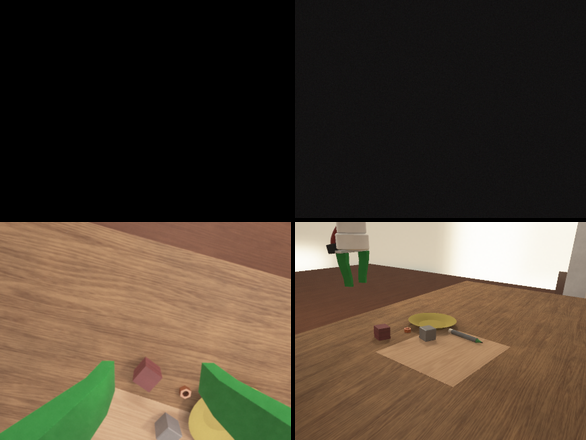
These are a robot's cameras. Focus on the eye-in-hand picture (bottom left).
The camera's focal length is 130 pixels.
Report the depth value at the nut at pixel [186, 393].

25.3 cm.

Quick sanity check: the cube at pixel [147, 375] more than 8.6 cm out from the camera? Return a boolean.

True

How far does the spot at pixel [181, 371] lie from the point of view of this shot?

24.5 cm.

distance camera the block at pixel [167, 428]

23.4 cm.

